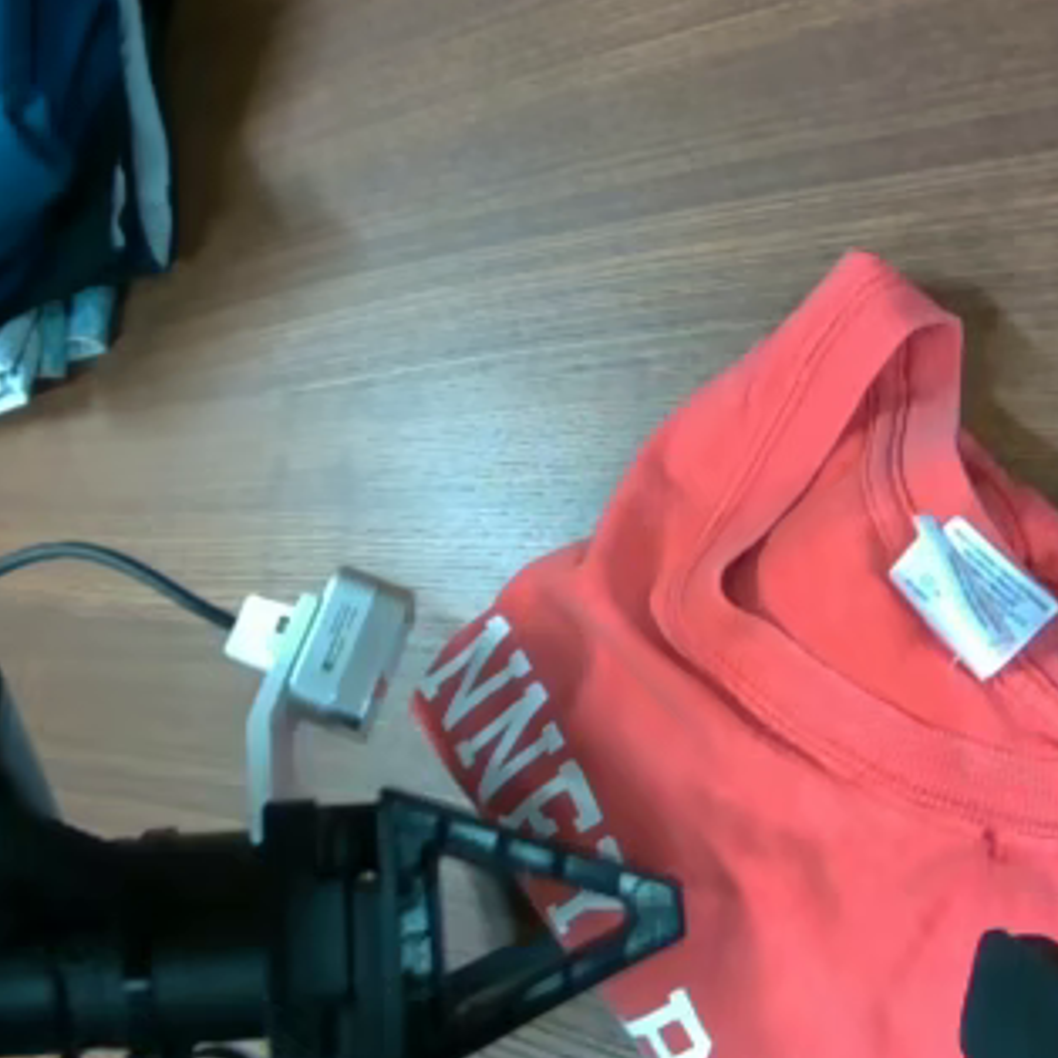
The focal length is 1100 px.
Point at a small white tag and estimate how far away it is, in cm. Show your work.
Pixel: (982, 601)
Edge pixels: (918, 540), (1023, 645)
Apparent span = √((1023 - 918)² + (645 - 540)²) = 148 px
Real span ≈ 3.6 cm
Depth = focal length · real span / apparent span = 1100 · 3.6 / 148 = 26.8 cm
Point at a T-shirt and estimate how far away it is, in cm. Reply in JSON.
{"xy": [702, 712], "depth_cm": 30.8}
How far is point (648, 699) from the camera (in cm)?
31.7
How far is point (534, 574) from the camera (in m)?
0.352
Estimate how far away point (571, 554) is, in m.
0.348
